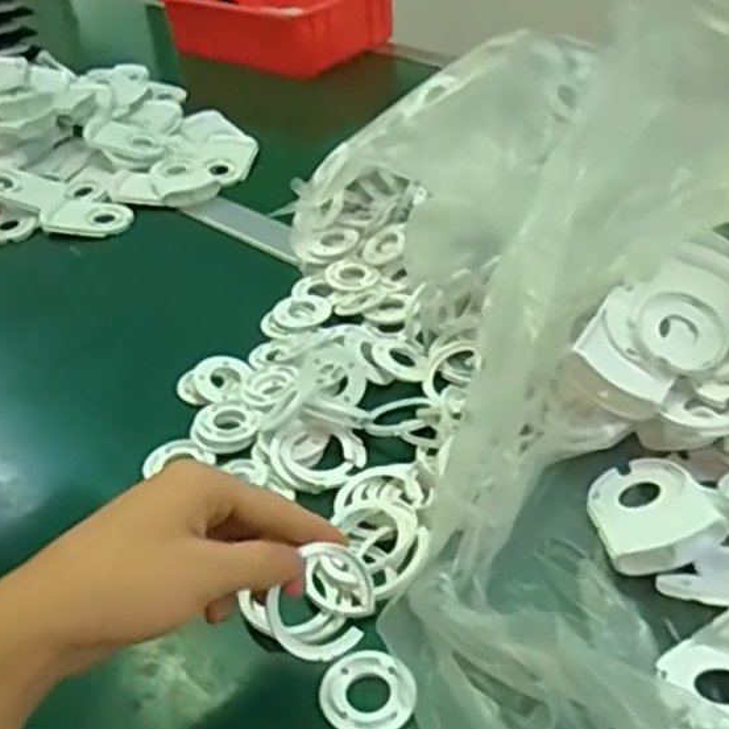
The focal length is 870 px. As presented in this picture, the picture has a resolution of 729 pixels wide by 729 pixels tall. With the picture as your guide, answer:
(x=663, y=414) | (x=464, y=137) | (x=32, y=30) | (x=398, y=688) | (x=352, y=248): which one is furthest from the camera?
(x=32, y=30)

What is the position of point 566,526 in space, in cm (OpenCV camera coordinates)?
(11.3, 9.1, 48.8)

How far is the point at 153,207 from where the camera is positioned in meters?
0.869

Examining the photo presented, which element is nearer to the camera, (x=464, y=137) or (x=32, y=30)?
(x=464, y=137)

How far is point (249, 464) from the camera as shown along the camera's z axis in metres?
0.543

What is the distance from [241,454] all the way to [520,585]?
0.654 feet

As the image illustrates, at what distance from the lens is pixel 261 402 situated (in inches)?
22.81

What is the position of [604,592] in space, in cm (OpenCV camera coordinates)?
(12.2, 11.6, 44.4)

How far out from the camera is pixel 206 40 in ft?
4.254

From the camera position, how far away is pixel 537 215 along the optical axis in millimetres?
494

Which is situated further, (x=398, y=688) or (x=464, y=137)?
(x=464, y=137)

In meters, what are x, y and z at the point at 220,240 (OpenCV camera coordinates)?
(-0.150, -0.129, 0.897)

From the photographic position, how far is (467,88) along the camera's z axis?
0.712 m

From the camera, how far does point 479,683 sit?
41.4cm

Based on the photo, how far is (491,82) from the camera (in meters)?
0.709

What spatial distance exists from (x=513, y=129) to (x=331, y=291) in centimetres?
19.2

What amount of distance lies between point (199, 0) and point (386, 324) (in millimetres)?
848

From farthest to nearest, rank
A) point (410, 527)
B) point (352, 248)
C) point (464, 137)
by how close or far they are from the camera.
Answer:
1. point (352, 248)
2. point (464, 137)
3. point (410, 527)

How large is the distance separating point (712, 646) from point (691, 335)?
187 mm

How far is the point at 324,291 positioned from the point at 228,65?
0.717m

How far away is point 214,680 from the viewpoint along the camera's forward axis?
16.83 inches

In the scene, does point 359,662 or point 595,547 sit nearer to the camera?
point 359,662

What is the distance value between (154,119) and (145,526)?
81.2cm
